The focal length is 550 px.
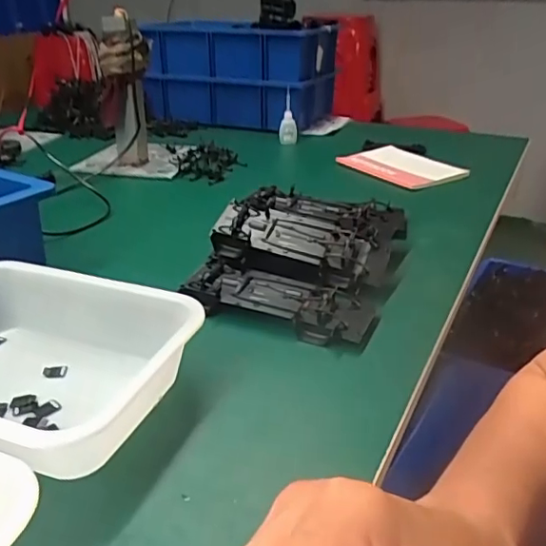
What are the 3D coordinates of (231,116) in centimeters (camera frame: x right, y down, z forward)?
(-9.7, -36.7, 130.0)

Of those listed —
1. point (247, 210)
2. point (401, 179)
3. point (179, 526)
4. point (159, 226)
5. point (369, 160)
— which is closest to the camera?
point (179, 526)

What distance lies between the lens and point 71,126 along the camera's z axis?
1239mm

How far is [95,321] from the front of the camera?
0.502 meters

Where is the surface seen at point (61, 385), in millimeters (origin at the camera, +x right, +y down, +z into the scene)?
(-177, 94, 462)

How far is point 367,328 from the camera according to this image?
524 millimetres

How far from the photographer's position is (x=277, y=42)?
1.219 meters

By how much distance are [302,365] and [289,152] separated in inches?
30.29

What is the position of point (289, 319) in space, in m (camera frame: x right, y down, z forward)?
(0.016, 0.044, 0.532)

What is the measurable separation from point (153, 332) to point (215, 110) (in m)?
0.927

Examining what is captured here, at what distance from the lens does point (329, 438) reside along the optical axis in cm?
41.9

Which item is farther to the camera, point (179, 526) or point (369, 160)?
point (369, 160)

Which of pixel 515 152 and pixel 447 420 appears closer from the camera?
pixel 447 420

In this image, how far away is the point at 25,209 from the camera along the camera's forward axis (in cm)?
56.0

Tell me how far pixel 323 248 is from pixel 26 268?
0.299 metres

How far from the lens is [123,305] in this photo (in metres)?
0.490

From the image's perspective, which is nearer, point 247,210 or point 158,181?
point 247,210

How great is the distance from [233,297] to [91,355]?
145 millimetres

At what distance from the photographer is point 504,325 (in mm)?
1357

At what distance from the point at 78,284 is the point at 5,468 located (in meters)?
0.217

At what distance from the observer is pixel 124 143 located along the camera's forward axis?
3.264ft

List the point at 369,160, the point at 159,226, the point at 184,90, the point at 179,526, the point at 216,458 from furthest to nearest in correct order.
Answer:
the point at 184,90 → the point at 369,160 → the point at 159,226 → the point at 216,458 → the point at 179,526

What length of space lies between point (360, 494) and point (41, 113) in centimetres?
137.8
